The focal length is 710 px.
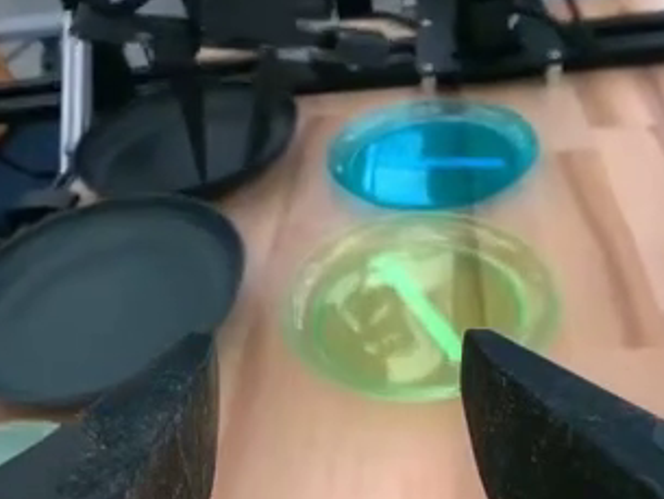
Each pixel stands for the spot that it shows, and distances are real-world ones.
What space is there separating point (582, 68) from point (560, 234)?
237mm

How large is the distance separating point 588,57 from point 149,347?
0.452 meters

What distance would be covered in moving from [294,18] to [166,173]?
0.246 metres

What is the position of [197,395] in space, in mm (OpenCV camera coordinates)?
(-16, 17, 83)

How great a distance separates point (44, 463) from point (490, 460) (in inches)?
2.31

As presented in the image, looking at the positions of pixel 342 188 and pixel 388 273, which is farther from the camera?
pixel 342 188

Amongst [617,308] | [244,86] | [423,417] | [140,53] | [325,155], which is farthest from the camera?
[140,53]

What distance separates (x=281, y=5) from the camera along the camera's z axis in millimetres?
362

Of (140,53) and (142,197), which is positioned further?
(140,53)

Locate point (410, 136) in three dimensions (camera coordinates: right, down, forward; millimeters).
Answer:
(61, -91, 570)

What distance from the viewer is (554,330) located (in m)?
0.395

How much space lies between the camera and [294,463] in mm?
346

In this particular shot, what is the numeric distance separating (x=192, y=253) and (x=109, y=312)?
0.067 metres

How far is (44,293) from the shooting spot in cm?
47.1

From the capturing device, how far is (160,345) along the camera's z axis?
418 millimetres

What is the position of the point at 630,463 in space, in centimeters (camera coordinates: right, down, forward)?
(2.8, 2.0, 6.8)

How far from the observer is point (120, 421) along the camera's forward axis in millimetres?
72

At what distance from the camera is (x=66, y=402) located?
38.2 cm

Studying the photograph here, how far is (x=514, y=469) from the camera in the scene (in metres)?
0.090

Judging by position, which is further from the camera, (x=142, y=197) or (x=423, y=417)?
(x=142, y=197)

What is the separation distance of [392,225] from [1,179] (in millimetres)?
950

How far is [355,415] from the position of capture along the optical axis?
1.197 feet

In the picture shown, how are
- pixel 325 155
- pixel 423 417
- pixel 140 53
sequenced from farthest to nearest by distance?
pixel 140 53
pixel 325 155
pixel 423 417
